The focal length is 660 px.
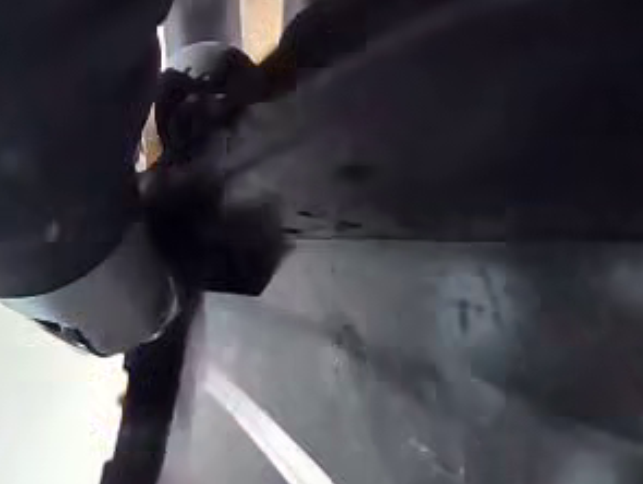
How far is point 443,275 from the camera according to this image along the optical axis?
0.09 meters

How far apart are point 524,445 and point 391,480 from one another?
0.03m

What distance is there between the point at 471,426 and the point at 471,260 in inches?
0.80

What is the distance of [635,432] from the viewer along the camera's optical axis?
0.246ft

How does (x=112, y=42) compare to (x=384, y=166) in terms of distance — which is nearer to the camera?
(x=112, y=42)

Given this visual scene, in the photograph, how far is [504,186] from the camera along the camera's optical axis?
2.93 inches

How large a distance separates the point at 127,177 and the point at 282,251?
0.87 inches

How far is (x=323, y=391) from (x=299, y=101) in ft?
0.12

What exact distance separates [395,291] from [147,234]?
40mm

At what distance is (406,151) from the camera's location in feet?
0.26

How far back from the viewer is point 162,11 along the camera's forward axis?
2.41 inches

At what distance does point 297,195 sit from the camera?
0.319ft

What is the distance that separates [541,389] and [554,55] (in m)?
0.03

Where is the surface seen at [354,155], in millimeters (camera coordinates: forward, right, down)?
(82, 4, -10)

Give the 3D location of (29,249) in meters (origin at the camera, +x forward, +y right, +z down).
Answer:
(0.077, -0.036, 0.001)

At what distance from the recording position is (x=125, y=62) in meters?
0.06

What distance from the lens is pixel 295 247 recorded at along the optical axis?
0.281 feet

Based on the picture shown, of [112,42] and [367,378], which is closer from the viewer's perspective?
[112,42]

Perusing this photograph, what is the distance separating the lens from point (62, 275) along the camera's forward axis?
8.7cm

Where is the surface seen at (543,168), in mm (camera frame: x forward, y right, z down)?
(68, 21, -7)
